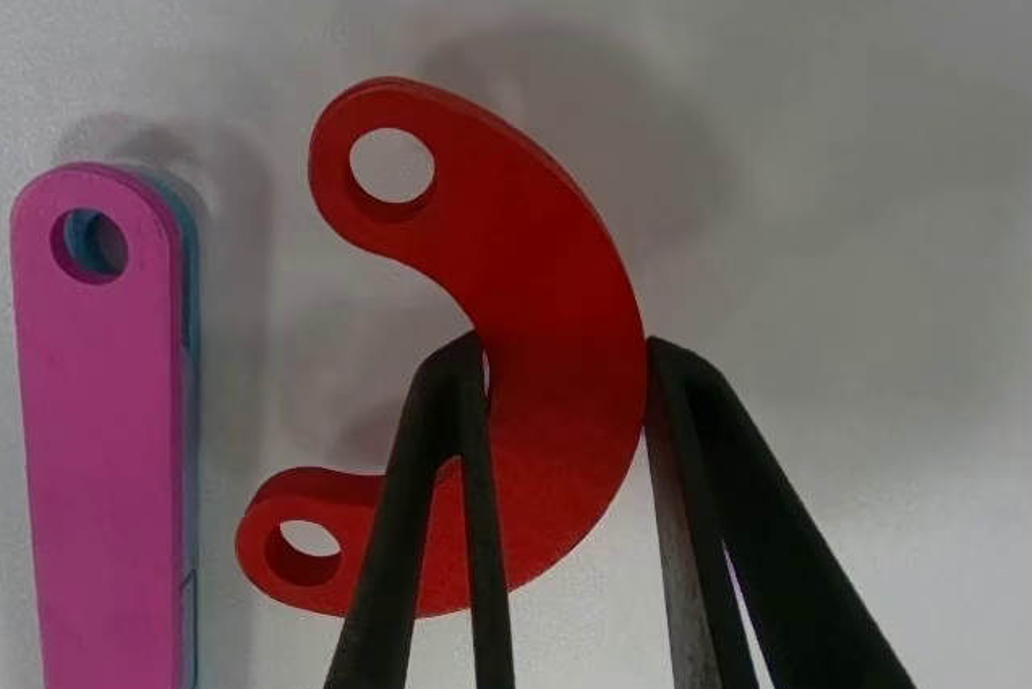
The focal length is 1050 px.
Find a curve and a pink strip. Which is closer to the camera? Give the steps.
Curve: pixel (522, 331), depth ≈ 12.1 cm
Pink strip: pixel (102, 539), depth ≈ 14.4 cm
Compare the depths: 12.1 < 14.4
Answer: curve
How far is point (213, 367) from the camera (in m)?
0.144
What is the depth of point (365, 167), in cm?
12.9
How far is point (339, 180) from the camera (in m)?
0.124
